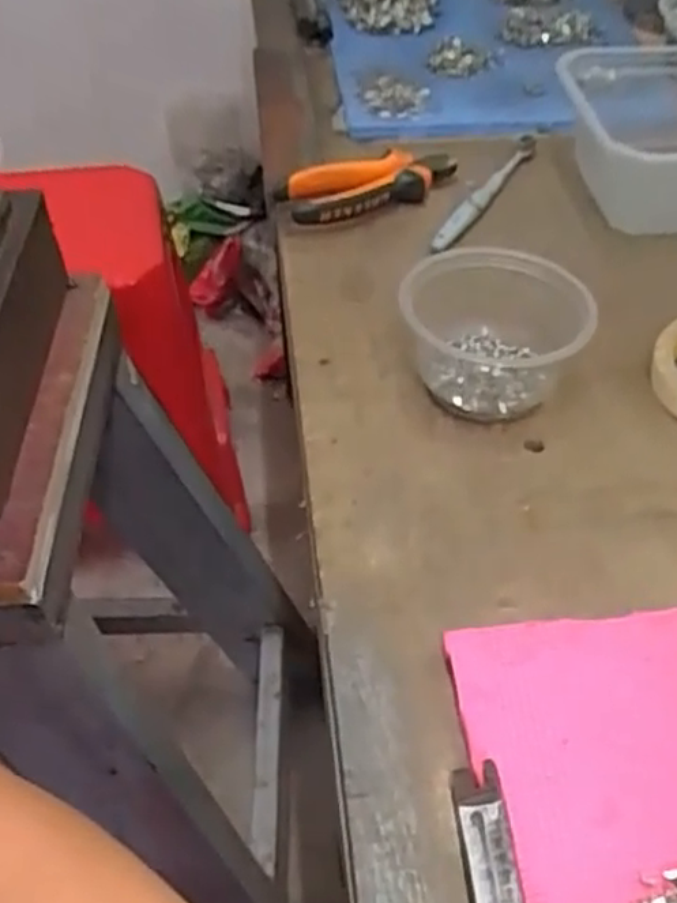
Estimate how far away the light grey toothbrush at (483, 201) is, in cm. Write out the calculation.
Edges: (537, 139), (430, 253)
Physical size parallel to the image plane ≈ 12.3 cm
Apparent size = √((537 - 430)² + (253 - 139)²) = 156 px
Focal length ≈ 900 px
Depth = focal length · physical size / apparent size = 900 · 12.3 / 156 = 71.0 cm
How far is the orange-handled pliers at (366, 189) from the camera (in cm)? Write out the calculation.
Edges: (276, 203), (457, 169)
Physical size parallel to the image plane ≈ 14.3 cm
Apparent size = √((457 - 276)² + (203 - 169)²) = 184 px
Depth = focal length · physical size / apparent size = 900 · 14.3 / 184 = 69.9 cm
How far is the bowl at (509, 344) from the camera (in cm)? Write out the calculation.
Edges: (398, 307), (597, 307)
Physical size parallel to the image plane ≈ 12.5 cm
Apparent size = 597 - 398 = 199 px
Depth = focal length · physical size / apparent size = 900 · 12.5 / 199 = 56.5 cm
